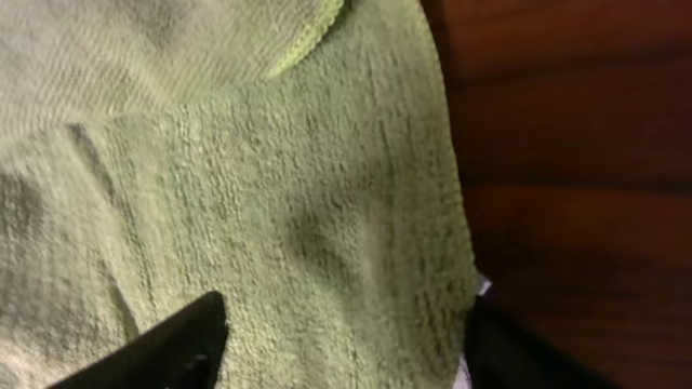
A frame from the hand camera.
What is the distance that the fingertips are from the cloth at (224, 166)?
=> 0.064 meters
